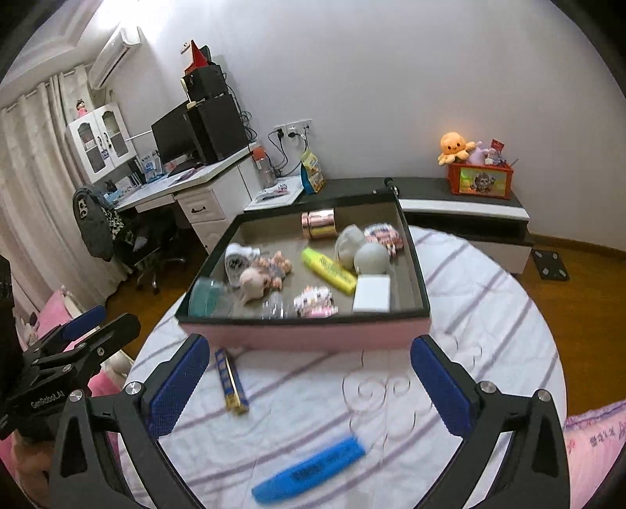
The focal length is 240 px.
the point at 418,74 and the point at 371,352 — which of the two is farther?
the point at 418,74

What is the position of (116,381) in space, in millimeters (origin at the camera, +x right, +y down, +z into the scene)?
(-567, 333, 484)

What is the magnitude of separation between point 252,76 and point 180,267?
1.58 m

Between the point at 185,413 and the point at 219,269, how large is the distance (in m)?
0.22

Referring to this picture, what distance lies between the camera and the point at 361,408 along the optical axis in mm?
187

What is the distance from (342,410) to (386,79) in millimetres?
1315

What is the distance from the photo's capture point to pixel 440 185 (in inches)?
41.59

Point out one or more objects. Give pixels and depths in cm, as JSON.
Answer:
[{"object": "blue highlighter", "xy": [309, 470], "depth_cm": 14.4}, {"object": "yellow highlighter", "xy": [329, 271], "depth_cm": 30.8}, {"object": "blue-and-gold harmonica", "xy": [232, 382], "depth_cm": 21.9}, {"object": "pink box", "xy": [313, 337], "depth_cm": 22.4}, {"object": "low dark cabinet", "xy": [450, 196], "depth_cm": 95.8}, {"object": "white block", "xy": [372, 293], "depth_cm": 25.1}]

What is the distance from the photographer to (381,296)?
24.5 centimetres

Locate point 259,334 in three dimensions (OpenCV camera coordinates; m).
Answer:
(-0.050, 0.067, 0.237)

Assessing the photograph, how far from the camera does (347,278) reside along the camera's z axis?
0.957 feet

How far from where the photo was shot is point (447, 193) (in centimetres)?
98.2

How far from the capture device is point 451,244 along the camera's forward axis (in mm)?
303

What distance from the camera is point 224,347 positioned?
273mm

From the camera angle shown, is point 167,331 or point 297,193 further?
point 297,193

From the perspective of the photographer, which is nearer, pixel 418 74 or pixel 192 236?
pixel 418 74

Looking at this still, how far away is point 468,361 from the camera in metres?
0.18

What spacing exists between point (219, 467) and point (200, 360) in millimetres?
163
